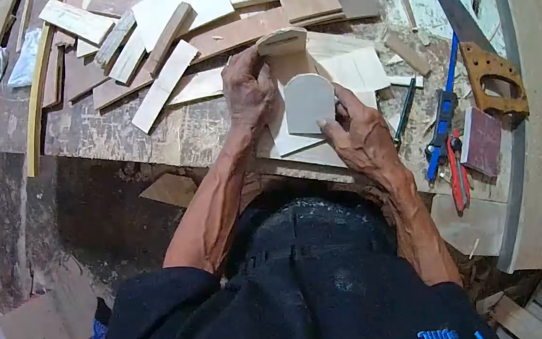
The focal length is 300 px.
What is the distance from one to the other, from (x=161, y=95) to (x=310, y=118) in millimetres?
244

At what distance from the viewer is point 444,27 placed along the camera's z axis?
443mm

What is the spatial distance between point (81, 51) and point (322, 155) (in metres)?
0.493

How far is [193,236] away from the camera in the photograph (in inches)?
13.56

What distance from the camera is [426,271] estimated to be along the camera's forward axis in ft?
1.027

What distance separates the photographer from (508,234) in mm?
408

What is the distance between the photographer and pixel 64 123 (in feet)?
1.618

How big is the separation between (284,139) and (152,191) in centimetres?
113.5

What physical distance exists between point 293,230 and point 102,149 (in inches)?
14.79

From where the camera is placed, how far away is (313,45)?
1.440 feet

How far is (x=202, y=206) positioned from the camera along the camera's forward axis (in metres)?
0.361

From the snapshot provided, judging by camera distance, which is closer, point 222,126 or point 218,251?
point 218,251

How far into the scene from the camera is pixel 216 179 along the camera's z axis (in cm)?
37.7

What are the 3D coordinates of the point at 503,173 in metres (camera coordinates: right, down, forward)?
(0.441, -0.003, 0.430)

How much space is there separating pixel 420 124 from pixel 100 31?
1.936ft

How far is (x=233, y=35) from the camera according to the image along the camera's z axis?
438mm

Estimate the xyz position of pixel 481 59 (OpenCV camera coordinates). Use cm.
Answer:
(38.6, -21.2, 41.2)

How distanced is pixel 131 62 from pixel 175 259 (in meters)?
0.345

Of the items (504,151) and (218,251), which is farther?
(504,151)

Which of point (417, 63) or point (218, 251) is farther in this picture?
point (417, 63)

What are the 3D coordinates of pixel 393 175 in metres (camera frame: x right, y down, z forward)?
(0.147, 0.006, 0.334)
